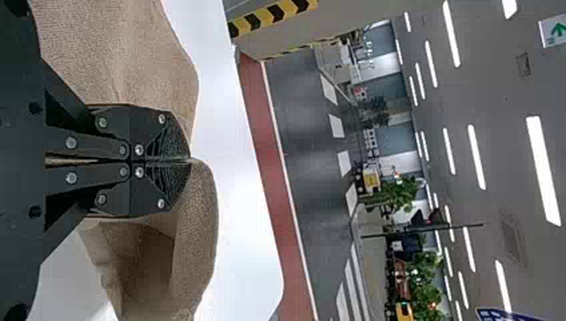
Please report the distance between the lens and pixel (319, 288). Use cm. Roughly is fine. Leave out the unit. 347
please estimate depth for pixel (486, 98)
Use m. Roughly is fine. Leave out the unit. 4.53
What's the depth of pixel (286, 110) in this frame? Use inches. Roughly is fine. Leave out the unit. 143
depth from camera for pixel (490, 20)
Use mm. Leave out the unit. 3847
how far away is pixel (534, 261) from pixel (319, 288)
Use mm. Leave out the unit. 3101
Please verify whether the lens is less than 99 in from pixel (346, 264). no
